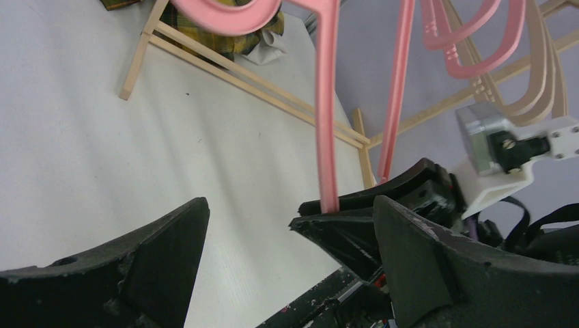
By my estimate, pixel column 116, row 44 is 46.4 cm from the camera.
Depth-wise, of pixel column 300, row 93 and pixel column 279, row 292, the nearer is pixel column 279, row 292.
Straight-line distance, pixel column 116, row 44 to pixel column 238, row 268: 40.2 cm.
The distance from the camera to pixel column 494, row 74 is 66.3 cm.
From the camera's viewpoint, the closer of pixel column 238, row 268 and pixel column 22, row 178 is pixel column 22, row 178.
Pixel column 300, row 93 and pixel column 494, row 74 are 45.1 cm apart.
Relative to the camera, pixel column 386, row 38 sits at a depth of 81.8 cm.
